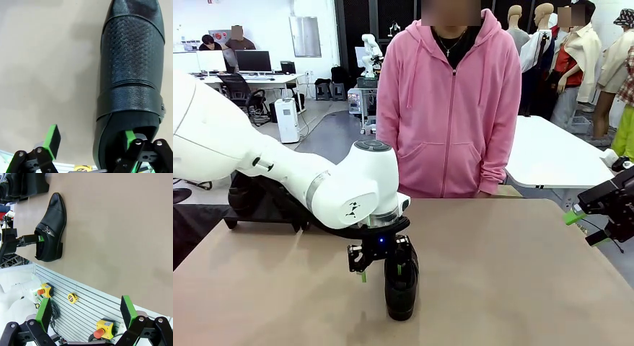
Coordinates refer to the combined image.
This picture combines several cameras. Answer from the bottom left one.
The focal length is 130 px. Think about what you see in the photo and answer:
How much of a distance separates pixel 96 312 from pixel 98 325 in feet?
0.282

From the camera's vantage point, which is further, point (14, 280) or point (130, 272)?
point (14, 280)

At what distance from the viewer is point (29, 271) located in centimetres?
204.3

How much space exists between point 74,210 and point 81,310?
1.751 ft

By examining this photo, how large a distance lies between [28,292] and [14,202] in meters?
0.642

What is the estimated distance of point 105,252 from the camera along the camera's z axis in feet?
1.266

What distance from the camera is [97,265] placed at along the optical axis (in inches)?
16.29

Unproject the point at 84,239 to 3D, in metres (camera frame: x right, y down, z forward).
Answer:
(-0.005, -0.068, 0.433)

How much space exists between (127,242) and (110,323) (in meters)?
0.388

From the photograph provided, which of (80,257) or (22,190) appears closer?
(80,257)

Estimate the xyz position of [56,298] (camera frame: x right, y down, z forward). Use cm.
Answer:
(-20.3, 26.5, 85.3)

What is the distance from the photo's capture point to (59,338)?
675 millimetres

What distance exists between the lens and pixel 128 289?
0.350 metres

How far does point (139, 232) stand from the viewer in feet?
1.015

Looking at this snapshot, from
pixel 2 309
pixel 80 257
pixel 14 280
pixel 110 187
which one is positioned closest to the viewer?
pixel 110 187

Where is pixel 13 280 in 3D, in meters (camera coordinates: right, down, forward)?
(-1.144, 0.329, 1.827)

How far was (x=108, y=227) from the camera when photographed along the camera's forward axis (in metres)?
0.369

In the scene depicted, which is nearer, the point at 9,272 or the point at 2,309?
the point at 2,309

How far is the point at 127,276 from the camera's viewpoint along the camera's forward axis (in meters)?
0.348

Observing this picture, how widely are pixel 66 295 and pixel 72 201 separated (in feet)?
1.796

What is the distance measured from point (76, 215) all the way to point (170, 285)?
36.7 cm

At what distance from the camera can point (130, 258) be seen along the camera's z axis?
33.7 centimetres

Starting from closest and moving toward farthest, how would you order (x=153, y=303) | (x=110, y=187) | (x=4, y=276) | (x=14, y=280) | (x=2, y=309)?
(x=153, y=303), (x=110, y=187), (x=2, y=309), (x=4, y=276), (x=14, y=280)
